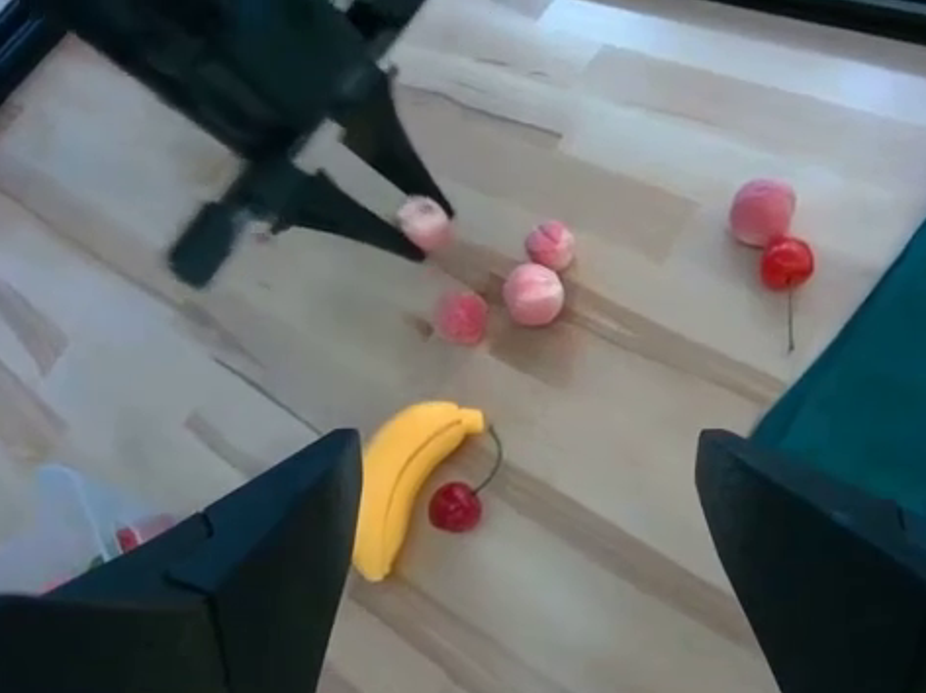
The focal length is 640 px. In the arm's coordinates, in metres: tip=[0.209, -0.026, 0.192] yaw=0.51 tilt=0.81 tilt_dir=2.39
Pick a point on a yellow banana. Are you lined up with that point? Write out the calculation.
Yellow banana: pixel (425, 429)
Spot straight below the gripper: (649, 558)
Error right in the picture: about -0.100 m
Error up in the picture: about 0.061 m
Picture right, in the arm's axes = (cos(yaw), sin(yaw)) = (cos(0.51), sin(0.51)) = (0.873, 0.488)
Picture up, in the arm's axes = (-sin(yaw), cos(yaw)) = (-0.488, 0.873)
Move = error right * picture right + error up * picture up = -0.100 * (0.873, 0.488) + 0.061 * (-0.488, 0.873) = (-0.117, 0.004) m
Goal = tip + move = (0.209, -0.026) + (-0.117, 0.004) = (0.092, -0.022) m
Distance to move = sqrt((-0.117)^2 + 0.004^2) = 0.117 m
Lined up (within 0.02 m)? 0.117 >= 0.02, so no
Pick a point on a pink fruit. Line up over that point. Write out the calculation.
Pink fruit: pixel (531, 288)
Spot straight below the gripper: (649, 558)
Error right in the picture: about -0.045 m
Error up in the picture: about 0.132 m
Picture right, in the arm's axes = (cos(yaw), sin(yaw)) = (cos(0.51), sin(0.51)) = (0.873, 0.488)
Picture up, in the arm's axes = (-sin(yaw), cos(yaw)) = (-0.488, 0.873)
Move = error right * picture right + error up * picture up = -0.045 * (0.873, 0.488) + 0.132 * (-0.488, 0.873) = (-0.104, 0.093) m
Goal = tip + move = (0.209, -0.026) + (-0.104, 0.093) = (0.105, 0.067) m
Distance to move = sqrt((-0.104)^2 + 0.093^2) = 0.140 m
Lined up before moving (within 0.02 m)? 0.140 >= 0.02, so no
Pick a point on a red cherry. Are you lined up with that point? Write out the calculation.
Red cherry: pixel (457, 504)
Spot straight below the gripper: (649, 558)
Error right in the picture: about -0.086 m
Error up in the picture: about 0.025 m
Picture right, in the arm's axes = (cos(yaw), sin(yaw)) = (cos(0.51), sin(0.51)) = (0.873, 0.488)
Picture up, in the arm's axes = (-sin(yaw), cos(yaw)) = (-0.488, 0.873)
Move = error right * picture right + error up * picture up = -0.086 * (0.873, 0.488) + 0.025 * (-0.488, 0.873) = (-0.087, -0.020) m
Goal = tip + move = (0.209, -0.026) + (-0.087, -0.020) = (0.122, -0.046) m
Distance to move = sqrt((-0.087)^2 + (-0.020)^2) = 0.089 m
Lined up (within 0.02 m)? 0.089 >= 0.02, so no
